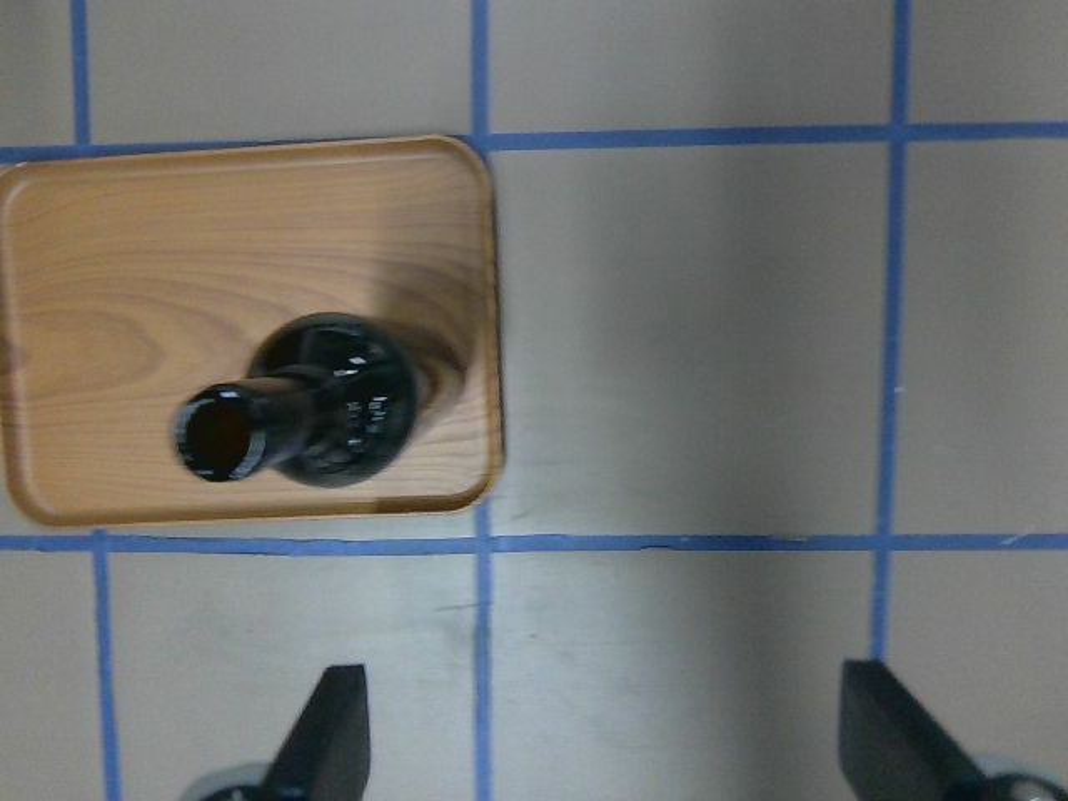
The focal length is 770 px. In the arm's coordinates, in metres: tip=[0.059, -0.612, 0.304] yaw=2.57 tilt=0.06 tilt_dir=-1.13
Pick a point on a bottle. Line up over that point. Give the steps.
Bottle: at (324, 409)
Going straight down, the gripper lands at: (585, 459)
Gap right in the image ~ -0.095 m
Gap up in the image ~ 0.047 m
Image right, in the arm's axes = (cos(yaw), sin(yaw)) = (cos(2.57), sin(2.57)) = (-0.841, 0.541)
Image up, in the arm's axes = (-sin(yaw), cos(yaw)) = (-0.541, -0.841)
Move = gap right * image right + gap up * image up = -0.095 * (-0.841, 0.541) + 0.047 * (-0.541, -0.841) = (0.054, -0.091) m
Goal = tip + move = (0.059, -0.612) + (0.054, -0.091) = (0.113, -0.703) m
Length of the move = sqrt(0.054**2 + (-0.091)**2) = 0.106 m
Lined up already (within 0.02 m)? 0.106 >= 0.02, so no
